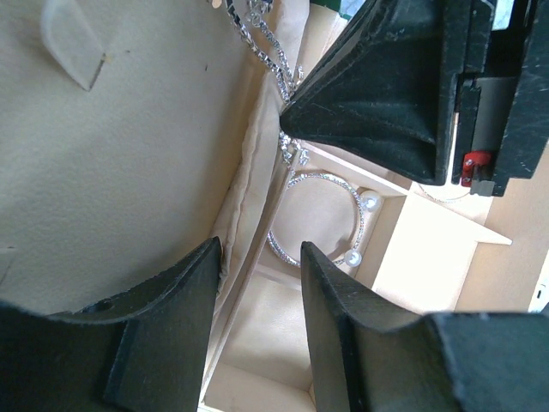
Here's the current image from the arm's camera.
Between pixel 486,59 and pixel 357,139, how far is it (mm)? No need to be exact.
=> about 61 mm
Determine the distance from pixel 75,310 to pixel 174,33. Use mm. No need to be exact.
=> about 73 mm
Camera distance of pixel 486,59 (mm)? No need to be exact.
=> about 86 mm
So how far is pixel 539,214 from pixel 262,160 (mm)? No need to be exact.
=> about 187 mm
